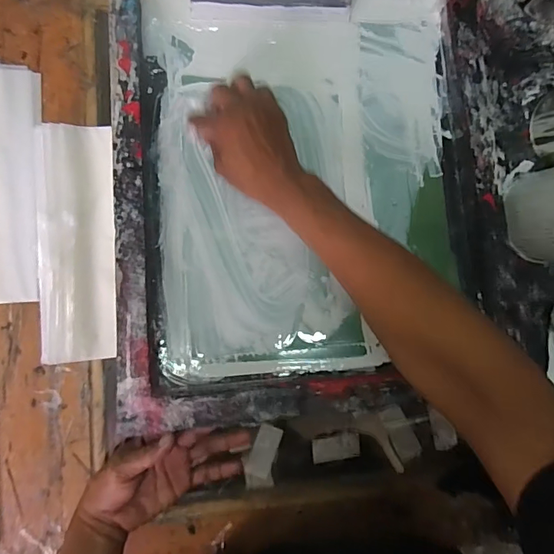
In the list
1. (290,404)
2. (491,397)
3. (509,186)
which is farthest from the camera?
(509,186)

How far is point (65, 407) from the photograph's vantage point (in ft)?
1.624

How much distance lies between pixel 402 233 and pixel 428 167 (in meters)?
0.084

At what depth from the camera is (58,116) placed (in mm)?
475

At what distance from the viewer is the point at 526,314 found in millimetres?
539

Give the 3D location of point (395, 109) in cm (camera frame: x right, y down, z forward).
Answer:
(13.6, -19.3, 49.3)

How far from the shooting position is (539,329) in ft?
1.779

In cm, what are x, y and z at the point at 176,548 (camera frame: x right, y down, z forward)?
(-10.8, 28.7, 51.5)

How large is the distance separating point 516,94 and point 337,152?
0.244 metres

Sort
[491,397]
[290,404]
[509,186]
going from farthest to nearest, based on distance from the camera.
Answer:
[509,186] > [290,404] > [491,397]

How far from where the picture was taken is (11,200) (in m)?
0.470

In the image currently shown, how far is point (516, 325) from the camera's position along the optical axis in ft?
1.520

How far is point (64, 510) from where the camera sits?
0.504 m

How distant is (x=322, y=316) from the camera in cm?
48.3

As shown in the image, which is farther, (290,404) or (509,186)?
(509,186)

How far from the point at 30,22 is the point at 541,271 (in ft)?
2.149

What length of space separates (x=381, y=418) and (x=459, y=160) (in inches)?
12.28

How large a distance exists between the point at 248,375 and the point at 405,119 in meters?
0.331

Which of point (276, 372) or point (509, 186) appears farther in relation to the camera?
point (509, 186)

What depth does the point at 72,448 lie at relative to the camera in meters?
0.499

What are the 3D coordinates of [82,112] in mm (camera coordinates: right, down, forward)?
(-217, -185, 481)

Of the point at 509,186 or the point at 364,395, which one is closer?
the point at 364,395

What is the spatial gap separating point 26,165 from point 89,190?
0.070 meters
